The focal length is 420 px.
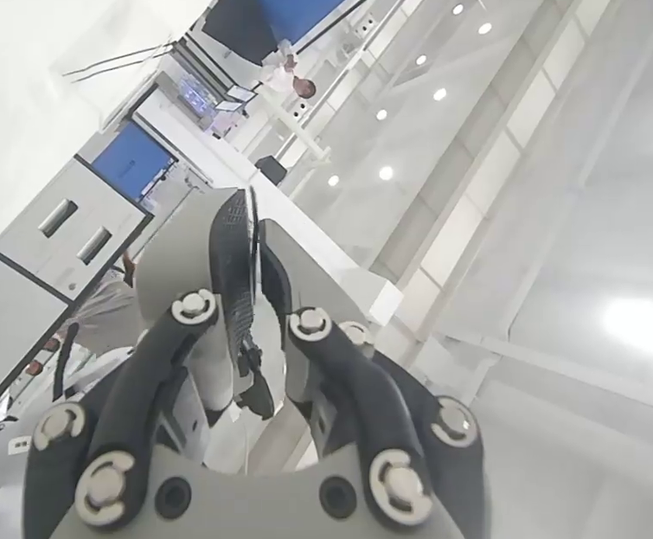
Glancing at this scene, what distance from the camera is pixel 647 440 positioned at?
254.5 centimetres

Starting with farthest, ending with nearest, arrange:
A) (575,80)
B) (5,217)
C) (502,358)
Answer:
(575,80) → (502,358) → (5,217)

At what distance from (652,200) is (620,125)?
2.532ft

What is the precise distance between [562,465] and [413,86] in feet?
12.34

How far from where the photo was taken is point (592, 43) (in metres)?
3.93

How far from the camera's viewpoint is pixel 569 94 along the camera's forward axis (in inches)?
152.31

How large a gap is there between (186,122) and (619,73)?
145.19 inches

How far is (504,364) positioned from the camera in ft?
10.72

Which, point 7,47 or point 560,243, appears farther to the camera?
point 560,243

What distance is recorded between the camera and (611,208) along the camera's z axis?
3.24m

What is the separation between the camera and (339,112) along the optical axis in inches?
190.77

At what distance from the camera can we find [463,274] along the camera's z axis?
3802mm

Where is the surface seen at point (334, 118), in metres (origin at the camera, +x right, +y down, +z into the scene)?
(0.112, -1.853, 4.840)

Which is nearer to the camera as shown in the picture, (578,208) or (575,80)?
(578,208)

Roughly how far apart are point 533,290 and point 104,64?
356.3cm

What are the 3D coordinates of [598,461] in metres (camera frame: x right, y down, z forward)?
(1.525, 1.072, 2.660)

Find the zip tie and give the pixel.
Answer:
(255, 228)

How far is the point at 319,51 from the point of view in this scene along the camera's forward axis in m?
4.39
